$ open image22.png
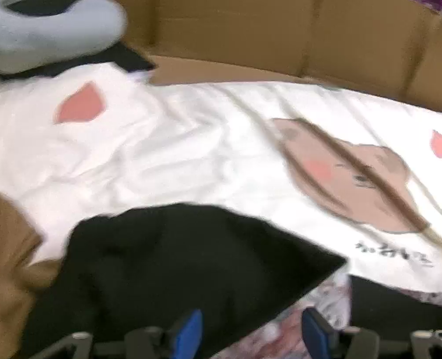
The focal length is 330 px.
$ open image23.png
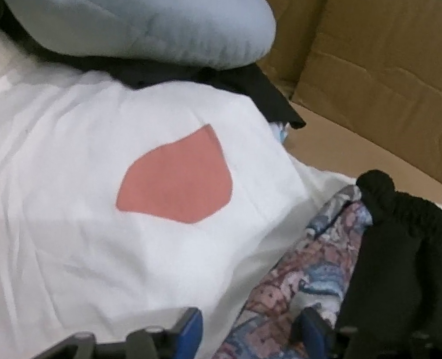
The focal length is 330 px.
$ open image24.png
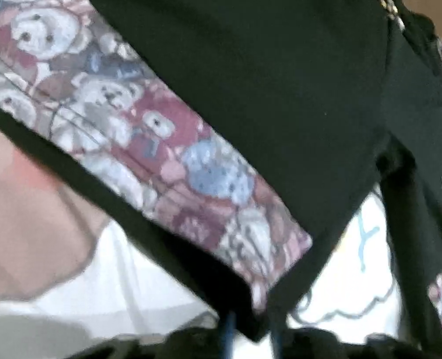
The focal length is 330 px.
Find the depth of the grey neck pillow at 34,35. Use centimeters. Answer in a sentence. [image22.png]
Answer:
It's roughly 36.9 cm from the lens.
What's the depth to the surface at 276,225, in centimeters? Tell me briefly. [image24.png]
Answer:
Looks like 16.7 cm.
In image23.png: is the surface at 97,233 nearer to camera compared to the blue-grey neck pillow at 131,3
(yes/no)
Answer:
yes
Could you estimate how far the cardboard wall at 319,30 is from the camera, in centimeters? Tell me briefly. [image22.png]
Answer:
Somewhere near 53.3 cm.
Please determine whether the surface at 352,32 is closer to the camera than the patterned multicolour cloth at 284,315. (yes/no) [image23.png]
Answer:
no
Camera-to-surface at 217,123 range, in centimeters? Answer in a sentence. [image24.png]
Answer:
It's roughly 17.4 cm from the lens.
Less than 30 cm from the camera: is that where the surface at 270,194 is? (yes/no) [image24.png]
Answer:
yes
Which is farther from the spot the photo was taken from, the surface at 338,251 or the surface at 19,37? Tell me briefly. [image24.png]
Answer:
The surface at 338,251.
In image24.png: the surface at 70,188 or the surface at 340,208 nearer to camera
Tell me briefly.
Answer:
The surface at 70,188, by the look of it.
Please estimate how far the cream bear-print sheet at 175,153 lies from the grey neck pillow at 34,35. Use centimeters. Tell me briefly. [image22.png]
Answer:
About 27.6 cm apart.
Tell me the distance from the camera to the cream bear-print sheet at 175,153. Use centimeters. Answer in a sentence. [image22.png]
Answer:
The depth is 40.5 cm.
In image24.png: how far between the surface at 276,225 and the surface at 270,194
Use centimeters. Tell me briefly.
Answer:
Close to 1.8 cm.
